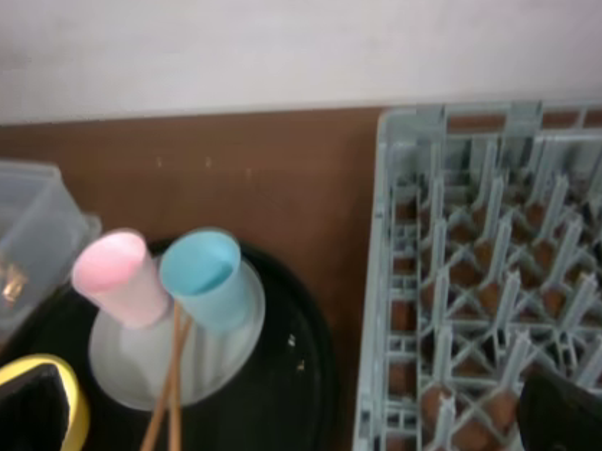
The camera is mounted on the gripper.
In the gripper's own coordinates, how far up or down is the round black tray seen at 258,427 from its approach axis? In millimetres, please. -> down 267
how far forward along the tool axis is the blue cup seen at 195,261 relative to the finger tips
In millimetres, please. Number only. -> 336
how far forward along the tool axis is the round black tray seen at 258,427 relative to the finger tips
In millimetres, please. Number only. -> 226
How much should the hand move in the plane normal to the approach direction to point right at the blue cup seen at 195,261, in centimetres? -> left 9.3; down 16.2
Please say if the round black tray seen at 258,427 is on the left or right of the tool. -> left
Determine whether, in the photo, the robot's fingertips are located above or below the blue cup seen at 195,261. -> below
